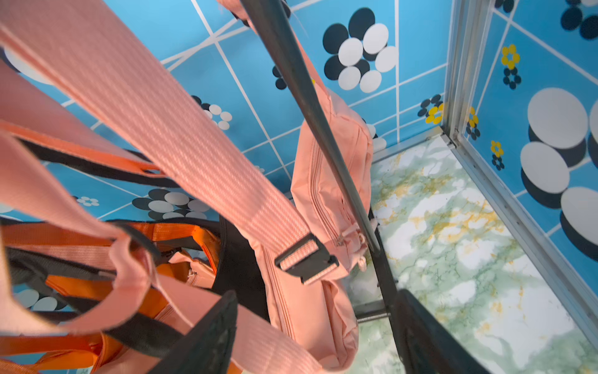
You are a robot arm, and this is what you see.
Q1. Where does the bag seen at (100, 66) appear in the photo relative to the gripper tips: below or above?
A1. above

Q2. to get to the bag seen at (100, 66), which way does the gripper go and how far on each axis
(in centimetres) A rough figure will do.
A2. 9 left, 9 up, 3 forward

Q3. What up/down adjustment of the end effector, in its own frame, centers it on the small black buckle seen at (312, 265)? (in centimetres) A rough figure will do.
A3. 7 down

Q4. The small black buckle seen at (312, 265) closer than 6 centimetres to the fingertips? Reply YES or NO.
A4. NO

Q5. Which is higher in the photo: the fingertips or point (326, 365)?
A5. the fingertips

